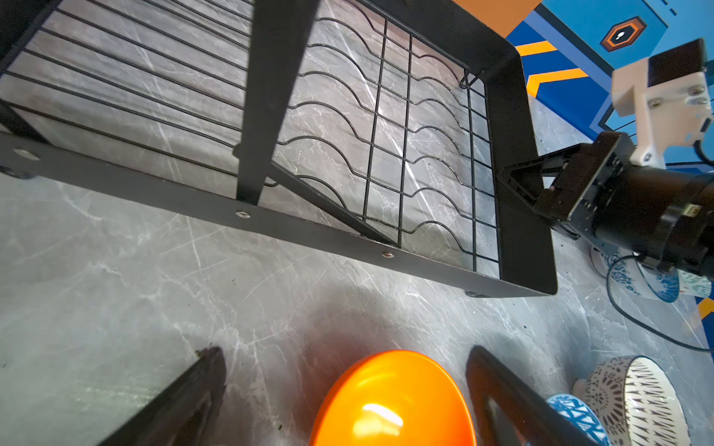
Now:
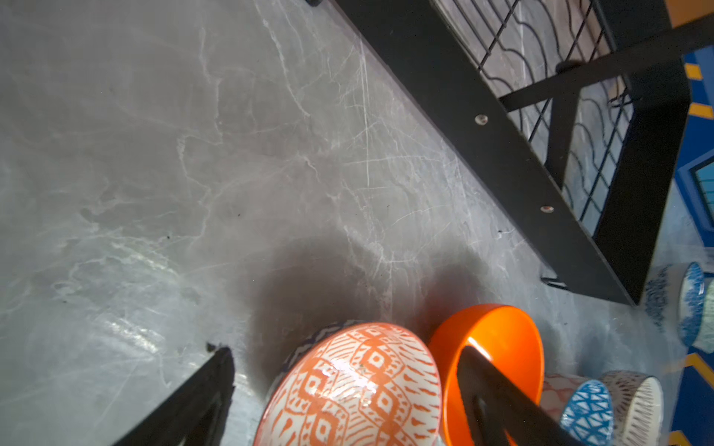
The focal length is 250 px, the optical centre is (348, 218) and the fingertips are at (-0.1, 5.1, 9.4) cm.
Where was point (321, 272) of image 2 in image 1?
[147, 393]
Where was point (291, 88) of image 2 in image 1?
[71, 199]
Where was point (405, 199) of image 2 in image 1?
[257, 264]
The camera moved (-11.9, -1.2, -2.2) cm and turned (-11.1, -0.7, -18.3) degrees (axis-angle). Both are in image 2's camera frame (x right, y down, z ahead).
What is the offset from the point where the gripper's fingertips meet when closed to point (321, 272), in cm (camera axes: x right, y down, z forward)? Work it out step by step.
Match in image 1: (147, 393)
Lens distortion: small
With the camera's turn undone = (147, 393) rotated by (11.1, 0.7, 18.3) degrees = (135, 266)
Disparity in x = 135 - 321 = -186 px
Pixels from centre = 135 - 348 = -213 px
Depth = (focal length * move right - pixels from centre * move ahead) / disparity = (250 * (-11.9) - (-213) * (-2.2)) / (-186) = (-2975 - 468.6) / (-186) = -3443.6 / (-186) = 18.5 cm
Right of the camera ~ -2.0 cm
Down from the camera ~ 3.7 cm
From the fingertips = (right, down, depth) - fingertips = (-2.0, 3.7, 18.5) - (-0.1, 5.1, 9.4) = (-1.9, -1.4, 9.1) cm
Would closing now pinch that exact spot? no
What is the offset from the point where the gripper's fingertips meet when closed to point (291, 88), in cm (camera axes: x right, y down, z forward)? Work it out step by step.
Match in image 1: (71, 199)
Lens distortion: small
With the camera's turn undone = (71, 199) rotated by (11.1, 0.7, 18.3) degrees = (88, 58)
Disparity in x = 88 - 291 = -203 px
Pixels from centre = 88 - 348 = -260 px
Depth = (focal length * move right - pixels from centre * move ahead) / disparity = (250 * (-11.9) - (-260) * (-2.2)) / (-203) = (-2975 - 572) / (-203) = -3547 / (-203) = 17.5 cm
Right of the camera ~ -3.9 cm
Down from the camera ~ -8.5 cm
From the fingertips = (right, down, depth) - fingertips = (-3.9, -8.5, 17.5) - (-0.1, 5.1, 9.4) = (-3.8, -13.6, 8.1) cm
Would closing now pinch that exact spot? no
